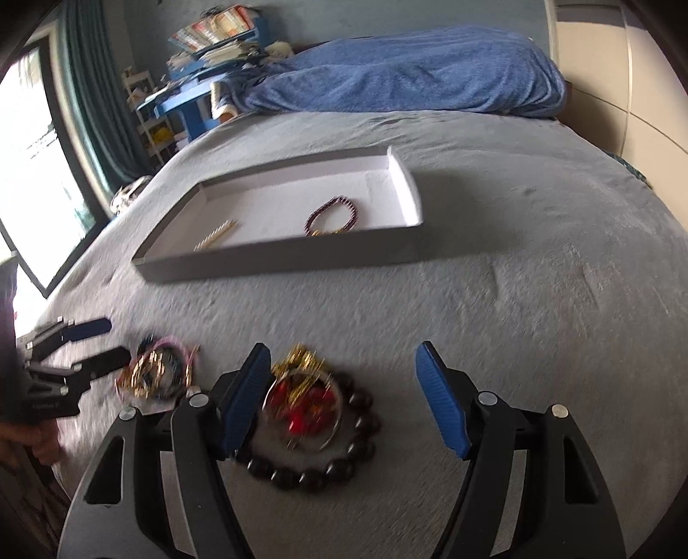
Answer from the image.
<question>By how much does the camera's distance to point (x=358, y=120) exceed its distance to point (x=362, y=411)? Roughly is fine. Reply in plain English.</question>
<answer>481 millimeters.</answer>
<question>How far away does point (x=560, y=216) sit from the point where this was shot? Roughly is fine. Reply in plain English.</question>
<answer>Approximately 223 millimeters.</answer>
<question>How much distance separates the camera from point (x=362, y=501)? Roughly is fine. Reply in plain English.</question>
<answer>Estimated at 95 millimeters.</answer>
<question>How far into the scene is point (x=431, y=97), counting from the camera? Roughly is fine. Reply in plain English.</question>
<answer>Approximately 685 millimeters.</answer>
